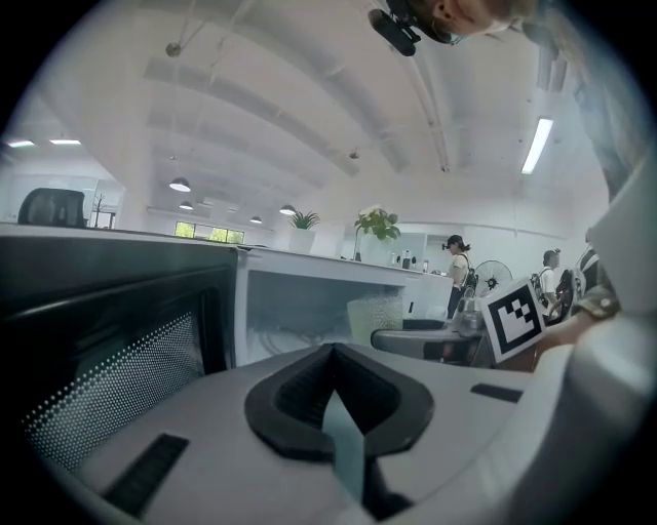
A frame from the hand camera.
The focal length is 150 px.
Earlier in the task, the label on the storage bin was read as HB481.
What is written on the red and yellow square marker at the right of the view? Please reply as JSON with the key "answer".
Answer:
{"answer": "The square marker is black and white, not red and yellow, and it bears a blocky pattern rather than writing."}
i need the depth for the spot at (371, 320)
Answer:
0.19m
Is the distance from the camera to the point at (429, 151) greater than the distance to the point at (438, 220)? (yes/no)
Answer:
No
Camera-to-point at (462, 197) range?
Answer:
2.64m
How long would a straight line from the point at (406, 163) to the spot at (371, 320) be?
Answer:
4.11m
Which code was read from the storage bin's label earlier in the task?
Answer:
The code was HB481.
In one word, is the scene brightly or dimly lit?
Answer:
Brightly
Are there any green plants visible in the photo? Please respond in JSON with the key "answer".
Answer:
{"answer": "yes"}
